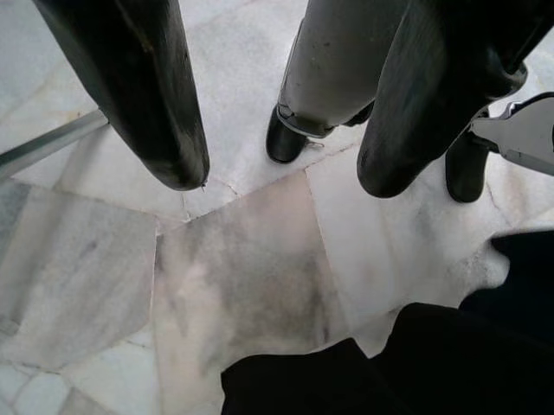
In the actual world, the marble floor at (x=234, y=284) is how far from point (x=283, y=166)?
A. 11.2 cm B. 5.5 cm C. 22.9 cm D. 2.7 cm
C. 22.9 cm
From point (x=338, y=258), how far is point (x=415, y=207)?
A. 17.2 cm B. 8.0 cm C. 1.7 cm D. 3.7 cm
A. 17.2 cm
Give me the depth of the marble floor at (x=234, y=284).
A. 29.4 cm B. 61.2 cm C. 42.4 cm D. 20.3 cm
B. 61.2 cm
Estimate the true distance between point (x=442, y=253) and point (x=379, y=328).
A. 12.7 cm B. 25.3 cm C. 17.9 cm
C. 17.9 cm
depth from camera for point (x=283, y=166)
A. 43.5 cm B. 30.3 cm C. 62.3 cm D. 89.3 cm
C. 62.3 cm
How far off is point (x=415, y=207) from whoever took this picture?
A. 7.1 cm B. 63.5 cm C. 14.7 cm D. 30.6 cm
B. 63.5 cm
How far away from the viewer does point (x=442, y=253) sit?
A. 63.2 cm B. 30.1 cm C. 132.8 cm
A. 63.2 cm
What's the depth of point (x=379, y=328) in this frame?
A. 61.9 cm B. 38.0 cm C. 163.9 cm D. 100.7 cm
A. 61.9 cm
